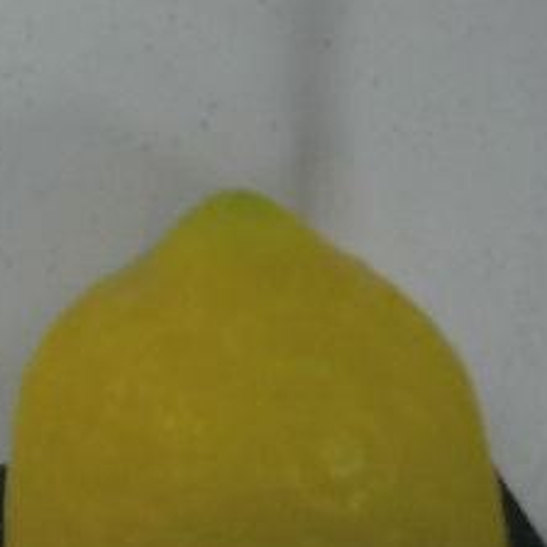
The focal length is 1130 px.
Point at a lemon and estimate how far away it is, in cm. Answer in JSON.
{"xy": [255, 509], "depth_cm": 11.1}
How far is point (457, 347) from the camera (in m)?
0.165
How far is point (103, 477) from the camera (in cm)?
11.7
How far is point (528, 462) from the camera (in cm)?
16.7
